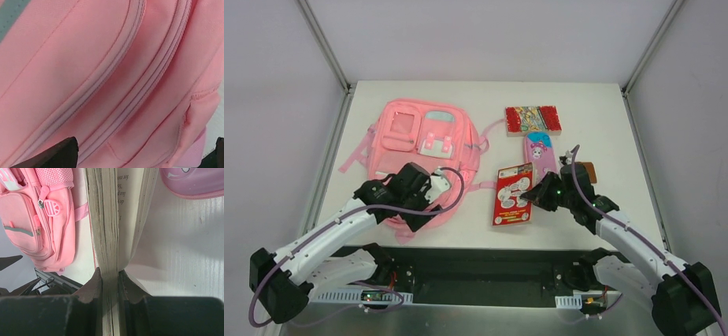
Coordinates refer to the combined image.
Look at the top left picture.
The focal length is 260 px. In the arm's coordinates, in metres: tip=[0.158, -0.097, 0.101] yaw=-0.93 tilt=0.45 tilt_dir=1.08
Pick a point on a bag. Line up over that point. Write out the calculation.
Bag: at (101, 50)
Spot straight below the gripper: (152, 125)
Error right in the picture: about -0.023 m
Error up in the picture: about 0.052 m
Picture right, in the arm's axes = (cos(yaw), sin(yaw)) = (cos(-0.93), sin(-0.93)) = (0.598, -0.802)
Picture up, in the arm's axes = (-sin(yaw), cos(yaw)) = (0.802, 0.598)
Move = error right * picture right + error up * picture up = -0.023 * (0.598, -0.802) + 0.052 * (0.802, 0.598) = (0.028, 0.050) m
Goal = tip + move = (0.158, -0.097) + (0.028, 0.050) = (0.186, -0.047) m
Distance to move = sqrt(0.028^2 + 0.050^2) = 0.057 m
Already lined up (within 0.02 m)? 0.057 >= 0.02, so no
